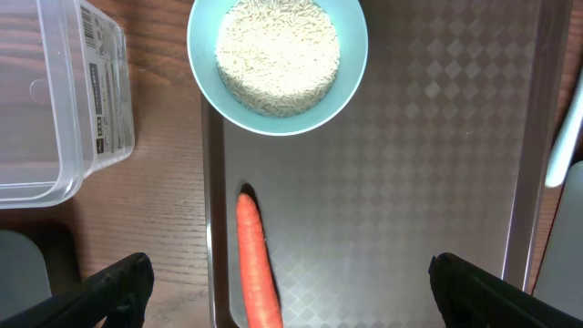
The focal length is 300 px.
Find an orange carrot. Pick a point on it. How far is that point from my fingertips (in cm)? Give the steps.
Where the fingertips would meet: at (290, 268), depth ≈ 9.5 cm
Orange carrot: at (260, 296), depth ≈ 25.0 cm
Ahead = object depth − fingertip depth = 25.0 − 9.5 = 15.5 cm
Right of the fingertips ≈ -2.8 cm
Down from the fingertips ≈ 7.9 cm
Distance = √(ahead² + right² + down²) = √(15.5² + (-2.8)² + 7.9²) = 17.6 cm
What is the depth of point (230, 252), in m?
0.266
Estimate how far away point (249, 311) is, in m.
0.253
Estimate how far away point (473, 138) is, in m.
0.266
